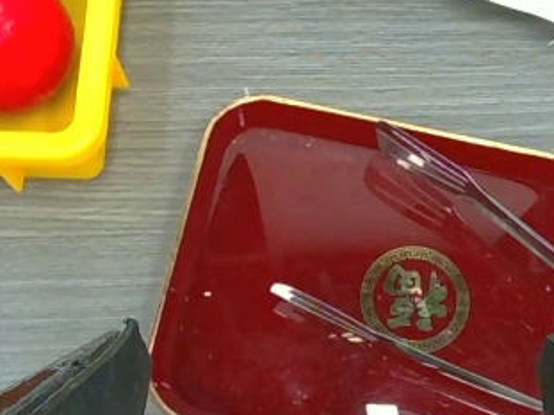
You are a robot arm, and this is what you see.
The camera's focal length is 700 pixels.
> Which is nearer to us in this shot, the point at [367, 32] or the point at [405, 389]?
the point at [405, 389]
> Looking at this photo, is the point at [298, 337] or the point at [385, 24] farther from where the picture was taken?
the point at [385, 24]
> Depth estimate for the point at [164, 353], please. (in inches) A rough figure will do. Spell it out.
thirteen inches
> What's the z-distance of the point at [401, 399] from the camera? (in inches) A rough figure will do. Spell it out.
thirteen inches
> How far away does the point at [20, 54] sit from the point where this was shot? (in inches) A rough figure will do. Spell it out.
thirteen inches
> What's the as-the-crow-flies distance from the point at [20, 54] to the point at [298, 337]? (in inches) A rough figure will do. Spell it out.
seven inches
